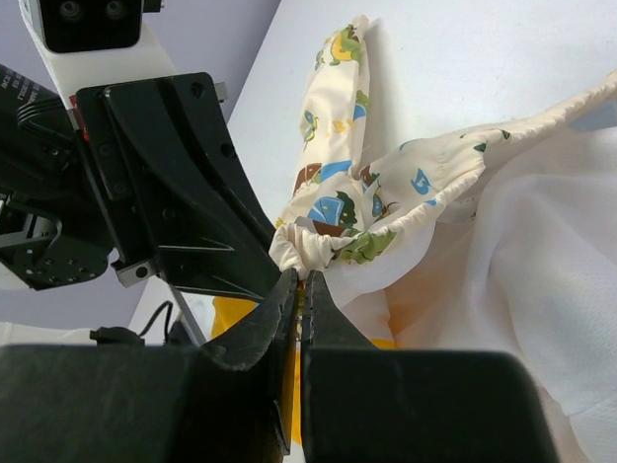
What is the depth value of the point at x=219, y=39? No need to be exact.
71 centimetres
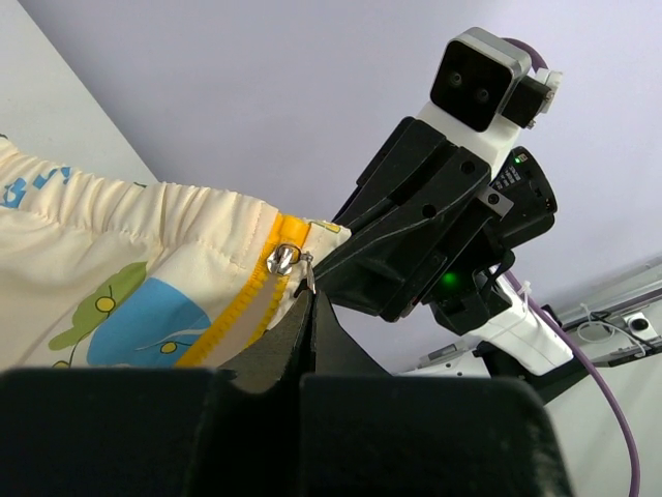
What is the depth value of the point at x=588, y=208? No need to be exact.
71 centimetres
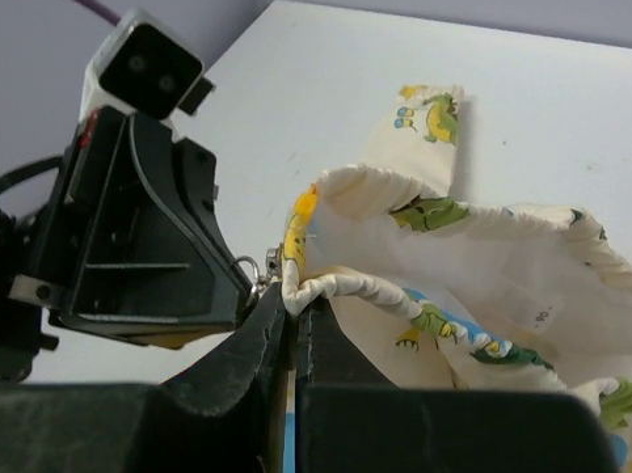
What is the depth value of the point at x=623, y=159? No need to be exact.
43 centimetres
